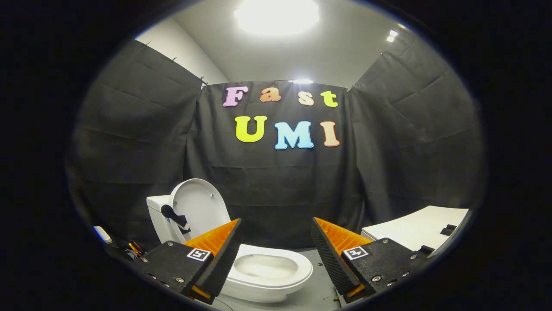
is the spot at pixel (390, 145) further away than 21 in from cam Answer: Yes.
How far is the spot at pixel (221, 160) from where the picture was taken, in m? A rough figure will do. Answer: I'd say 1.26 m.
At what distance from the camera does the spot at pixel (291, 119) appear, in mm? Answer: Estimated at 1451 mm.
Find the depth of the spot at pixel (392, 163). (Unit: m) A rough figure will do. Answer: 0.79 m or so.
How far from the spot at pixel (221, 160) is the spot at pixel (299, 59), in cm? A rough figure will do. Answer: I get 255 cm.
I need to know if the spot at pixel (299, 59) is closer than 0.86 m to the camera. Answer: No.
